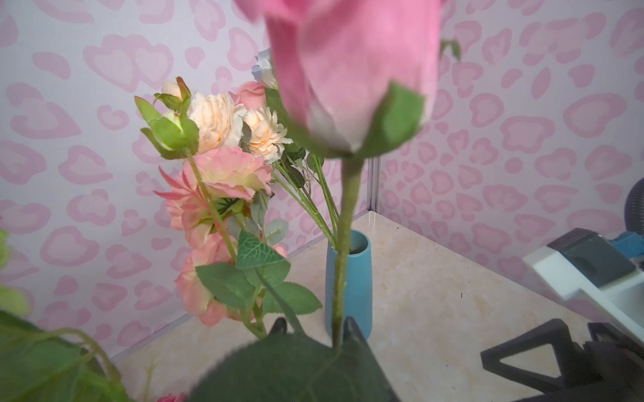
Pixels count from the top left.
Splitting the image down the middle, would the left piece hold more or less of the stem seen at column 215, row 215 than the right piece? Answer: more
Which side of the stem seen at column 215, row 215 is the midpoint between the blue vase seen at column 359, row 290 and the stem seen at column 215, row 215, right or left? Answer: right
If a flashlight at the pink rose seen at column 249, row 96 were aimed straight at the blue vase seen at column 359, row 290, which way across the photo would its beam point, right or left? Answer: right
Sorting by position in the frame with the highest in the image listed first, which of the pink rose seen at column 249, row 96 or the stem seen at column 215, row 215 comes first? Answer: the pink rose
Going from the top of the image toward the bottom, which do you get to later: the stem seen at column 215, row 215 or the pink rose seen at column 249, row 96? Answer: the stem
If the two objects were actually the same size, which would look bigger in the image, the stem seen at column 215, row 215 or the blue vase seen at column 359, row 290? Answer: the stem
